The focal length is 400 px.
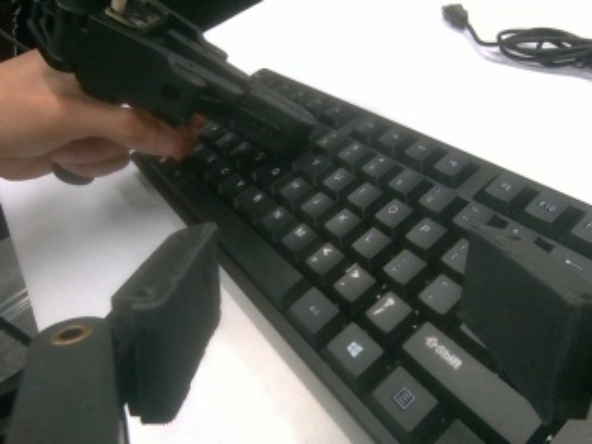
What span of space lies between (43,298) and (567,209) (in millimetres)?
274

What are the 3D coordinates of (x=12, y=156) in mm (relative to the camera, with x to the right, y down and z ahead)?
(-161, -37, 229)

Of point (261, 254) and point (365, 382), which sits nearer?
point (365, 382)

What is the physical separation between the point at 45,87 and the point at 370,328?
0.202 meters

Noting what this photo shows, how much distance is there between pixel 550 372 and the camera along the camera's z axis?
69 millimetres

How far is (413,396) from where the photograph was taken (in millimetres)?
132

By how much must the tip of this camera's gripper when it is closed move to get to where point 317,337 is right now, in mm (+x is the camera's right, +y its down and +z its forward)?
(-3, 36, 44)

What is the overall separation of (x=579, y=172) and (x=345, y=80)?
0.179 meters

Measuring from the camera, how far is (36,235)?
281 millimetres

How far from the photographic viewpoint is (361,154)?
217mm

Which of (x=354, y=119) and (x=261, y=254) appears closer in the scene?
(x=261, y=254)

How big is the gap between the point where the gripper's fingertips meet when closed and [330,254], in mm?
67

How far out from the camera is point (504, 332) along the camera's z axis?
82 millimetres

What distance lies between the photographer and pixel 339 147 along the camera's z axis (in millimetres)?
228

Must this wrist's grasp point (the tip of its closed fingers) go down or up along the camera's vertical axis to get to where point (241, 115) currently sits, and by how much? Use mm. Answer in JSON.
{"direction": "up", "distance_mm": 65}

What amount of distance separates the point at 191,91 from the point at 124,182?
137mm

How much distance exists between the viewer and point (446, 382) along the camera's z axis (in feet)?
0.433

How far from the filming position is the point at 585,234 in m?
0.151

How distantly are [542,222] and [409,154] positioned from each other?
71 mm

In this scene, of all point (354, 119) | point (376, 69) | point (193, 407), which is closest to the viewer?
point (193, 407)

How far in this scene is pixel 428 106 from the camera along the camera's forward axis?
0.268 m

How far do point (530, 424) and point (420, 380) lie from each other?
0.034 metres

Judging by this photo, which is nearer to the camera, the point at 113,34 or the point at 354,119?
the point at 113,34

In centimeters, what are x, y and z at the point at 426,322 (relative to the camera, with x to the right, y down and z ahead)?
(4.8, 3.7, 14.7)

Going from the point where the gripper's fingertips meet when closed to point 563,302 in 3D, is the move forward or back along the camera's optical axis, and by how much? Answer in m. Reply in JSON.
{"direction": "back", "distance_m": 0.046}

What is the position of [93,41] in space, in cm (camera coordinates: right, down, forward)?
(-9.1, -8.1, 18.1)

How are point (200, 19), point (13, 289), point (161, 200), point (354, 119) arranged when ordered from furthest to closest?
point (13, 289)
point (200, 19)
point (161, 200)
point (354, 119)
